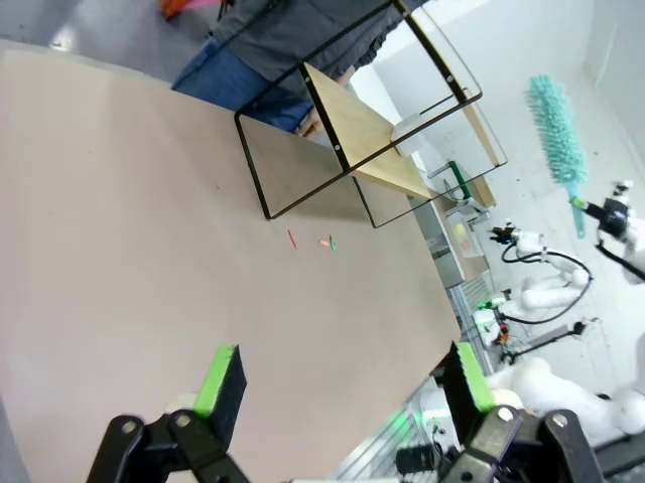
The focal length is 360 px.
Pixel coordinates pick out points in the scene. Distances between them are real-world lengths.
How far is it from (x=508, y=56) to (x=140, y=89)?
256.7cm

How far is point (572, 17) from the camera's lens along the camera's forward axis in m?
1.816

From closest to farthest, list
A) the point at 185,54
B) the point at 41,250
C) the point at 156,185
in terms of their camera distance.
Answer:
the point at 41,250
the point at 156,185
the point at 185,54

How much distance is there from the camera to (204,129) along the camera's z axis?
0.554 meters

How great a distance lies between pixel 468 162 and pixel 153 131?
8.387 feet

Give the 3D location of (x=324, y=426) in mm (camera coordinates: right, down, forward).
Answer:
(-8, 235, 480)

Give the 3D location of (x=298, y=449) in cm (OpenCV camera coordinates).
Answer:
(-4.0, 24.3, 42.4)

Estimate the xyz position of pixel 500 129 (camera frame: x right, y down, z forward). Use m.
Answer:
(1.383, -1.066, 2.602)

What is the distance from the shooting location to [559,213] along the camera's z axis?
7.634 ft

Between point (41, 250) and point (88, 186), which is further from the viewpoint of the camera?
point (88, 186)

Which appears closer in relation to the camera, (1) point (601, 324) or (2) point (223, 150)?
(2) point (223, 150)

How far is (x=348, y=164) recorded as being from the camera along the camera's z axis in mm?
470

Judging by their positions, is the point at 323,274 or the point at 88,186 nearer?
the point at 88,186

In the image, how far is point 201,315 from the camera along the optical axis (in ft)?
1.321

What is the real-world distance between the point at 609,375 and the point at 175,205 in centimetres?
300.8

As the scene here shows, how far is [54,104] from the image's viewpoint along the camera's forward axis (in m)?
0.324

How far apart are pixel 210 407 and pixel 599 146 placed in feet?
10.219

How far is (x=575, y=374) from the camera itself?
2.237 m

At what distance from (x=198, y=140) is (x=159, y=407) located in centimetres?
40.3

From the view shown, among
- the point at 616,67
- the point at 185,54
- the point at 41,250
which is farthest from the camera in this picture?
the point at 616,67

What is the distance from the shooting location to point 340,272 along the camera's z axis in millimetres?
716

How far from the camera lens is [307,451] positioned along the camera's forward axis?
0.434 m

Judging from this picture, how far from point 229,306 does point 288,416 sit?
0.161m
